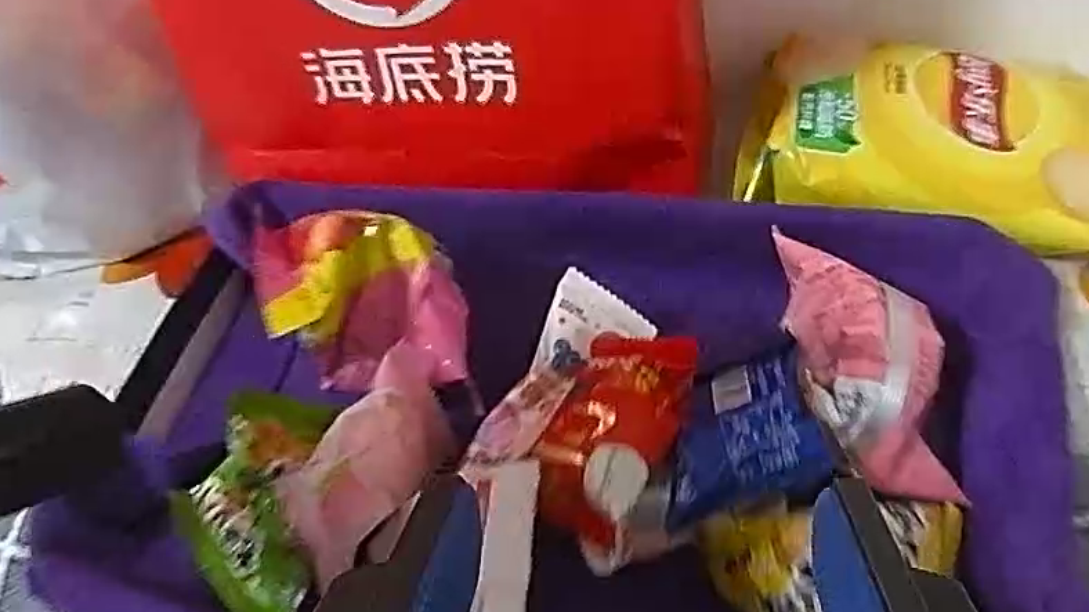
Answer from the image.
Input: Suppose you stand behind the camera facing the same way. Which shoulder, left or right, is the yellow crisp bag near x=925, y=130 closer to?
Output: Right
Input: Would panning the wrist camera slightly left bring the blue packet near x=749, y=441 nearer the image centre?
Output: No
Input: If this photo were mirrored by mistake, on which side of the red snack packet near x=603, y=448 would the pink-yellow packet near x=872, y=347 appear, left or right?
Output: Left
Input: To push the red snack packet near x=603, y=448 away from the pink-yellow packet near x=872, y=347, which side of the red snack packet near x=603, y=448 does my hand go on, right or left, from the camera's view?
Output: Right
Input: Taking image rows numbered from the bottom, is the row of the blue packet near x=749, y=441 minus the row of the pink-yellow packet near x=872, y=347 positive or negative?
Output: Negative
